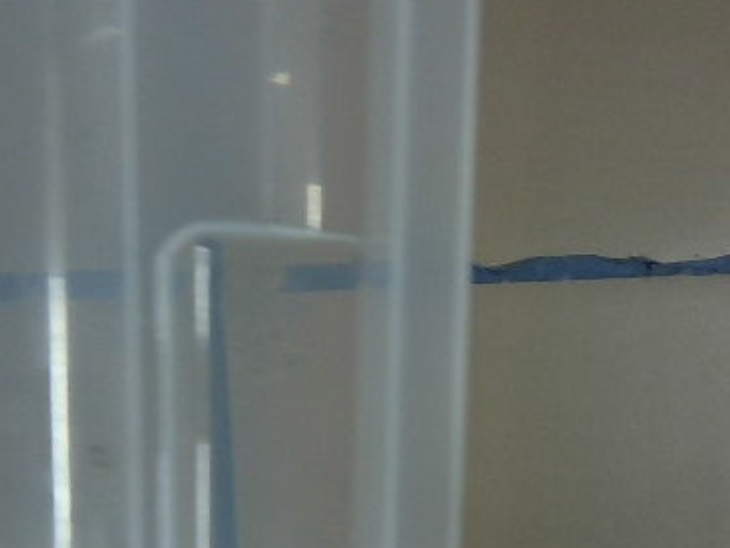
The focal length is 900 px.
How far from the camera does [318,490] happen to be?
36.0 cm

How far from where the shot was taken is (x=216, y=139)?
0.342 meters

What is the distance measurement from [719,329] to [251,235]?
0.643 feet

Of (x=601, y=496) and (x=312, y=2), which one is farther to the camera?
(x=601, y=496)

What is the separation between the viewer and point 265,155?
34.5cm

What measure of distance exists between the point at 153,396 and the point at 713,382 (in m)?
0.229

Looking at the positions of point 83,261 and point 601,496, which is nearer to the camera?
point 83,261

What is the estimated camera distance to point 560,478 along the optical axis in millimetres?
370

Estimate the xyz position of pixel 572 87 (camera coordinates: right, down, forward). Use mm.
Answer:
(81, -73, 355)

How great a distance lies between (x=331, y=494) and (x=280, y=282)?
8.8 centimetres

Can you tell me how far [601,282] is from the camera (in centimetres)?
36.4

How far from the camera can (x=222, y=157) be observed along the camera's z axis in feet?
1.126

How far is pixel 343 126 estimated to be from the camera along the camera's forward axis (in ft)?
1.137

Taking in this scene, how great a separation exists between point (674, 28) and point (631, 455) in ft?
0.571

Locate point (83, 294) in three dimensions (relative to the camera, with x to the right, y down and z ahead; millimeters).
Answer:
(-105, 8, 342)

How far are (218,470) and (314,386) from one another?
50 mm

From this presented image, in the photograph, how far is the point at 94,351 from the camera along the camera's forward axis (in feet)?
1.132

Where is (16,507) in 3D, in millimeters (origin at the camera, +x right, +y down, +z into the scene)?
(-133, 89, 347)

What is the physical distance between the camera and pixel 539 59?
0.352 meters

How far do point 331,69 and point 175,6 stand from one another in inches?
2.38
